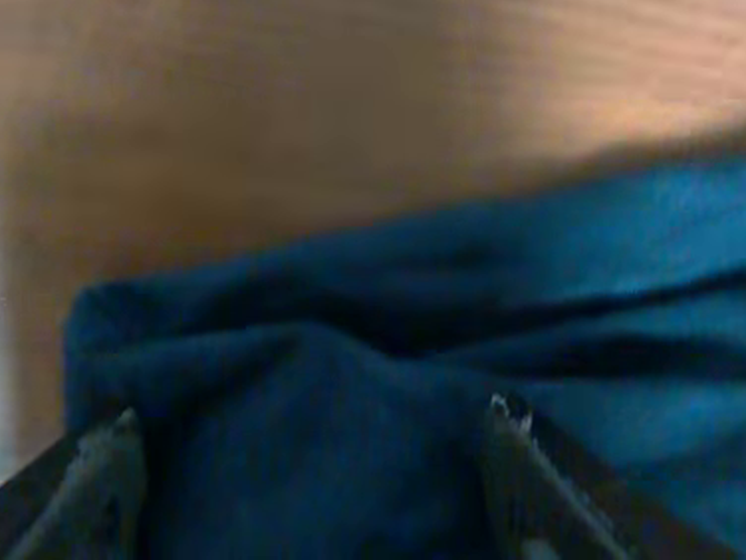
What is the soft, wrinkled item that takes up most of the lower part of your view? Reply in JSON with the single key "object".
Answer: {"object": "blue cloth"}
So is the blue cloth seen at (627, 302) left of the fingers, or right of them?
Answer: right
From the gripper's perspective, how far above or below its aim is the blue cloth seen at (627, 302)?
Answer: up: 0.3 cm
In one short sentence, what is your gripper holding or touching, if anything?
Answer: The gripper's fingers are right at the folded blue fabric and seem to be touching it, though it's unclear whether they're gripping it.
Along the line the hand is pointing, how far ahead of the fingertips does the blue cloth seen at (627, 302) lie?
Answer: 2.9 cm
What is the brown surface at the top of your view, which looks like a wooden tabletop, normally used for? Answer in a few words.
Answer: Putting things on
